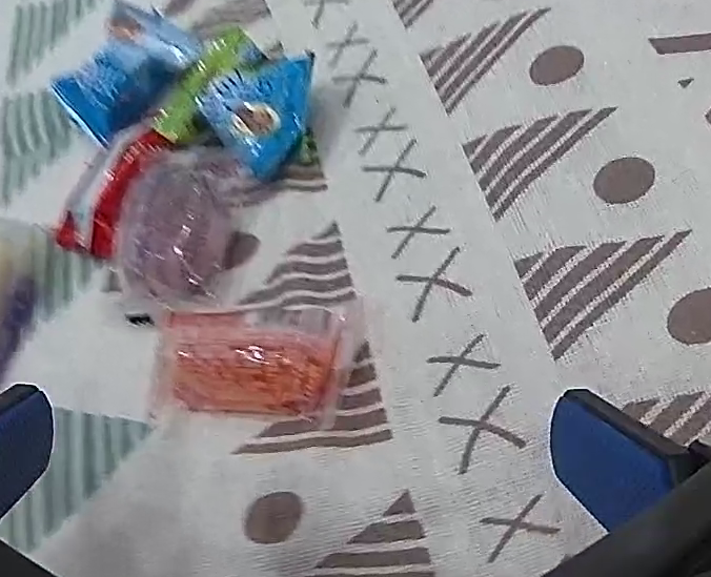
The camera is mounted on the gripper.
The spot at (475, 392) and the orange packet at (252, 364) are 5.9 cm apart.
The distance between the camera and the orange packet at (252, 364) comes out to 20.7 cm.
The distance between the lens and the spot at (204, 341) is 21.7 cm.
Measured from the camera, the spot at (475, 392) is 19.5 cm away.
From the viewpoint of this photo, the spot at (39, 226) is 29.7 cm away.
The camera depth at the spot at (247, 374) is 20.8 cm.
